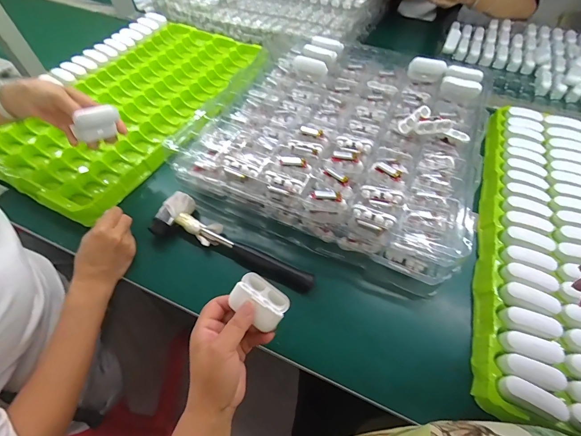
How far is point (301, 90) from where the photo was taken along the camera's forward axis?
63.7cm

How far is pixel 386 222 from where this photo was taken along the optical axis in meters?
0.428

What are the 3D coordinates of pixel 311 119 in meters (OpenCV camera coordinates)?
(0.040, -0.190, 0.601)

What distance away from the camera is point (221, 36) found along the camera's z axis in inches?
30.47

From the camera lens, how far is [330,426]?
0.517m

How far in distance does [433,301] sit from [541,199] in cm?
25.1

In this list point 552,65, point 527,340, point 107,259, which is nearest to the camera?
point 527,340

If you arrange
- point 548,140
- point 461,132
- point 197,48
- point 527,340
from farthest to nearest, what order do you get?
point 197,48, point 548,140, point 461,132, point 527,340

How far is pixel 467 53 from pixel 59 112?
0.849 meters

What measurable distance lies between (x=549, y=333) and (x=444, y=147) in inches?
11.93

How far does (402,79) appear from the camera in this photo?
2.055 feet

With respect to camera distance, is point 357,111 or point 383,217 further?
point 357,111

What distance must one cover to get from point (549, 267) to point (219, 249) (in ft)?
1.540

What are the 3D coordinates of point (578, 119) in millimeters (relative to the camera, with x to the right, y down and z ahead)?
(540, -185, 584)

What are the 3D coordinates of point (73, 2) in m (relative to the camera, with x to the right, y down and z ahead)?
(-0.614, -0.608, 0.881)

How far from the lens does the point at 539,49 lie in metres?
0.703

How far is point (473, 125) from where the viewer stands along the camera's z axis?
52.7cm

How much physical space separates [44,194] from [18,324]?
9.02 inches

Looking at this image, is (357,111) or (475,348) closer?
(475,348)

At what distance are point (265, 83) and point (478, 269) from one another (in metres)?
0.517

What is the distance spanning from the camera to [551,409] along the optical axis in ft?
1.122

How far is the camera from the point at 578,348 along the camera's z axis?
1.231 ft
